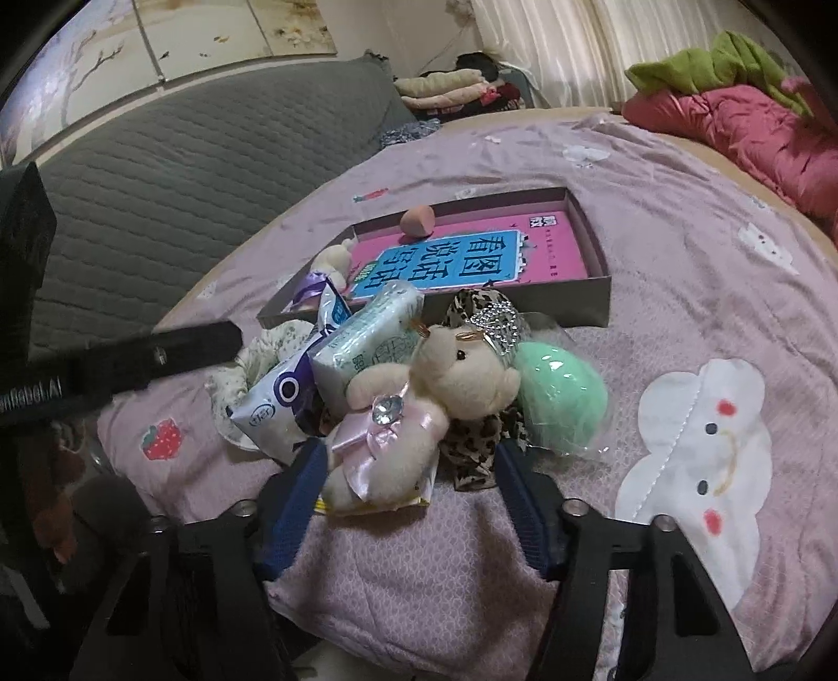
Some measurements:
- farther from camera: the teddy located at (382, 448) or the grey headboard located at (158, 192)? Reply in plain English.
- The more distant is the grey headboard.
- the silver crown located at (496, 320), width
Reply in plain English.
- About 2.2 cm, judging by the image.
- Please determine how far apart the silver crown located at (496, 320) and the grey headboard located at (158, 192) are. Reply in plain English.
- Roughly 81.6 cm in a straight line.
